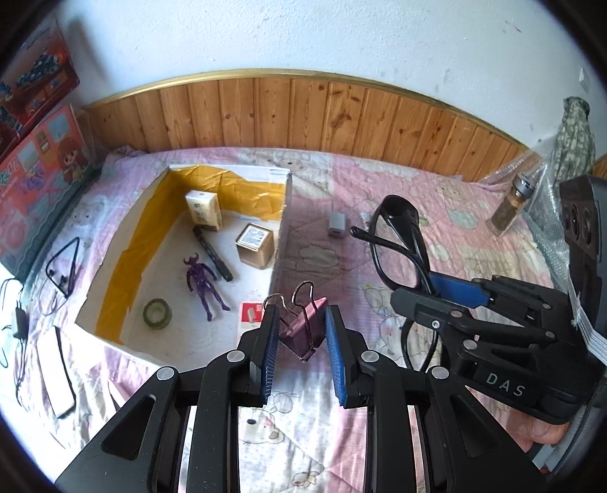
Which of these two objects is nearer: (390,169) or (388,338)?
(388,338)

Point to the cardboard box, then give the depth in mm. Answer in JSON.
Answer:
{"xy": [182, 265], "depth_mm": 362}

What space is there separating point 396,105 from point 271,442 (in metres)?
0.725

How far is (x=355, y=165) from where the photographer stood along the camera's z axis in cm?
58.3

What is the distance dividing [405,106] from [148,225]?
25.13 inches

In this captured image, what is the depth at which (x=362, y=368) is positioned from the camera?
0.073 m

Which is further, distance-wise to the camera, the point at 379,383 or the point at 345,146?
the point at 345,146

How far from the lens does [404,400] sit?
5.4 centimetres

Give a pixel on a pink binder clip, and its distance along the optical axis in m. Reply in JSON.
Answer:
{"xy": [303, 328], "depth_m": 0.120}

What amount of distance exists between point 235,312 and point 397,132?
593 mm

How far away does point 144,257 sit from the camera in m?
0.318

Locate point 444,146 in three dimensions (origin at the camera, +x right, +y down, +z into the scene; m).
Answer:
(0.431, -0.313, 0.554)

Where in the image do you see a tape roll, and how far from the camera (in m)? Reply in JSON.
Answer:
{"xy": [157, 313], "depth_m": 0.303}

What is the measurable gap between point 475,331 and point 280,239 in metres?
0.221

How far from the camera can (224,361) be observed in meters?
0.075

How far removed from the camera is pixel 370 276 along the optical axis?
379mm

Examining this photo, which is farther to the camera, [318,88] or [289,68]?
[318,88]

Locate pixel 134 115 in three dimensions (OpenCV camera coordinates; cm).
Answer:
(-49.4, -40.4, 48.1)

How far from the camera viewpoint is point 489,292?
12.2 centimetres

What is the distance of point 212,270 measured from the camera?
363 mm
